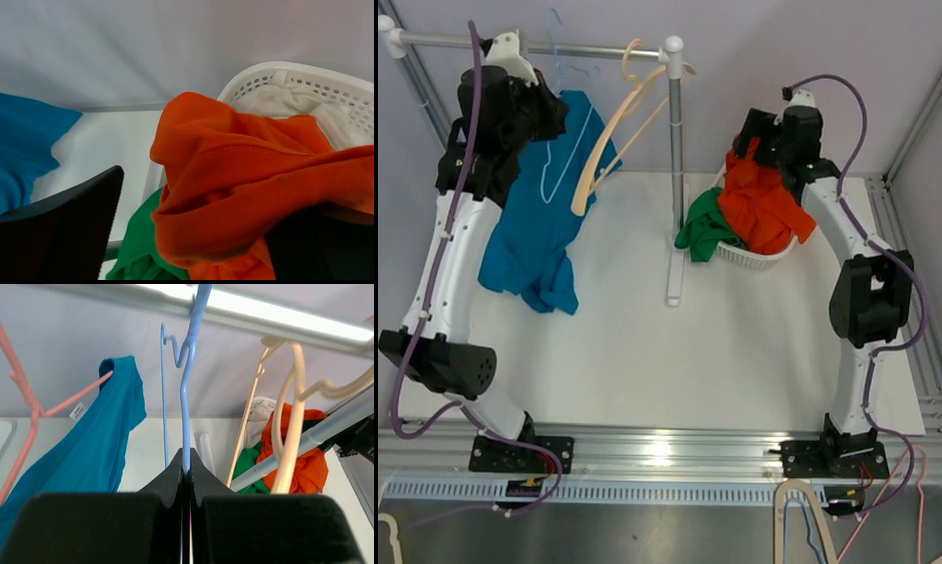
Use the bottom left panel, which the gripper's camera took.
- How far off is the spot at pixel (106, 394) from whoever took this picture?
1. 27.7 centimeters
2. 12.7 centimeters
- 1
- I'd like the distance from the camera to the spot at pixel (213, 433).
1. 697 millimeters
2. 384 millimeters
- 1
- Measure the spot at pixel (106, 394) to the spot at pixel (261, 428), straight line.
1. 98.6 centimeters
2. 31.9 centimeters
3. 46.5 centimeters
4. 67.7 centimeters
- 3
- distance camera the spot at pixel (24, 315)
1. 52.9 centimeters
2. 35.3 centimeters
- 2
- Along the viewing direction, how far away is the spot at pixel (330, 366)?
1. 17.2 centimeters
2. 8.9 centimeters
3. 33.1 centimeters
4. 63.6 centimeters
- 4
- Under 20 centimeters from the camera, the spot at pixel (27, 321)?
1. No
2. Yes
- 1
